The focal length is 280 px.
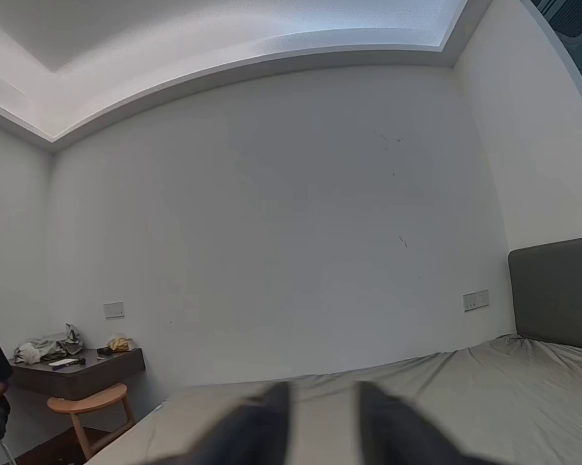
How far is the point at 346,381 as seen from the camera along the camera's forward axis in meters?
1.171

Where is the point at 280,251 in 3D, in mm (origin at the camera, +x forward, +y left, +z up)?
(1472, 54, -98)

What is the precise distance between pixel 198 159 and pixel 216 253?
1.934 feet

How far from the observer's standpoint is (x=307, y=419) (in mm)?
866

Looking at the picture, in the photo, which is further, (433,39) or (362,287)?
(433,39)

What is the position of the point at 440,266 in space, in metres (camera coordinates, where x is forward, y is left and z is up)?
(1.358, -0.809, -0.172)

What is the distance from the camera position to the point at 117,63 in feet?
5.792

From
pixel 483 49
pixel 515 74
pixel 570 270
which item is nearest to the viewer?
pixel 570 270

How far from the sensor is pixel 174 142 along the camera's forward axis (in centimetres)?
167.6

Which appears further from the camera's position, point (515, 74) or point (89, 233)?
point (89, 233)

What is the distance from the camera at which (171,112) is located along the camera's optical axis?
172.6 cm

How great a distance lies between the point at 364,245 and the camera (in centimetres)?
142.8

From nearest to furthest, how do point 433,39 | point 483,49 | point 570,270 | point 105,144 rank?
point 570,270 → point 483,49 → point 433,39 → point 105,144

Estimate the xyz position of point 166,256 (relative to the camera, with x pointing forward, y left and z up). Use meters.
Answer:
(1.546, 0.735, -0.126)

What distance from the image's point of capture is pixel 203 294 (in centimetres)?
148.1

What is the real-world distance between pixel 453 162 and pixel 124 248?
2090 mm

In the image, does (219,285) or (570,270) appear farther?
(219,285)

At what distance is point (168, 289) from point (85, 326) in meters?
0.792

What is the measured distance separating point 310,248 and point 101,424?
1.587 m

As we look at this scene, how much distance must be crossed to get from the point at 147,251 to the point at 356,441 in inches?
58.79

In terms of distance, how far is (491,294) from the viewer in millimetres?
1288

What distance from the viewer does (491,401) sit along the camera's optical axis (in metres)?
0.649

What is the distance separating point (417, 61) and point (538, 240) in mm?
1388
